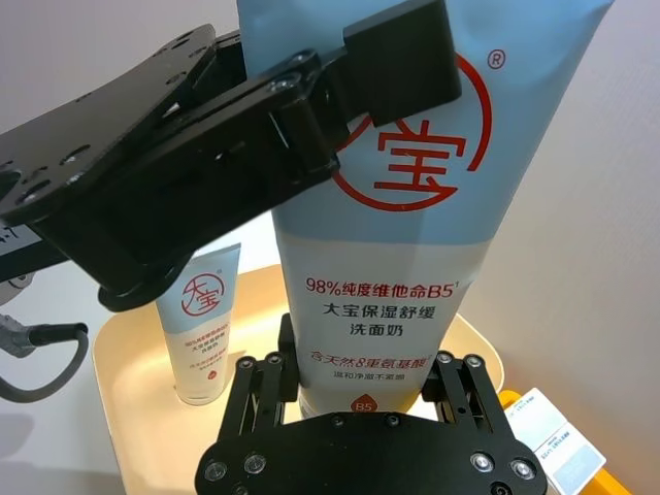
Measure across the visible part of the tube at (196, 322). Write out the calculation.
True size ≈ 6.2 cm
Opposite edges: (160, 319), (229, 326)
Apparent size = √((229 - 160)² + (326 - 319)²) = 69 px
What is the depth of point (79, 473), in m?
0.336
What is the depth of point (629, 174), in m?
0.286
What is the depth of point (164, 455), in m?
0.357
